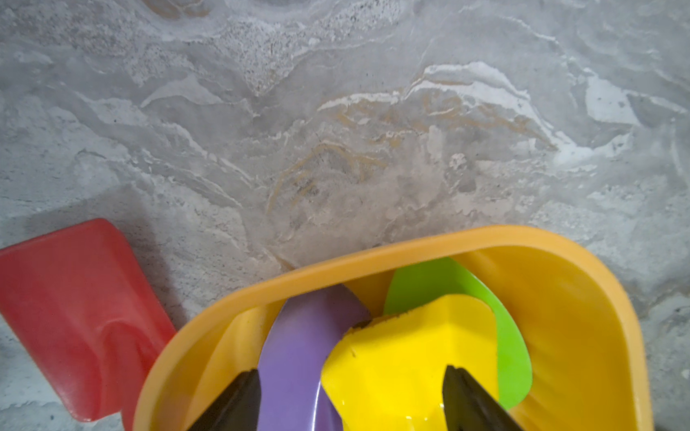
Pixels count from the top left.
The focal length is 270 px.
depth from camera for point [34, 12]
12.9 cm from the camera.
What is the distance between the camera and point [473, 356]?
Its depth is about 10.6 cm.
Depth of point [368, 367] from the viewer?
Estimated at 10.5 cm.
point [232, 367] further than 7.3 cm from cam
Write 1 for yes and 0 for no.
1
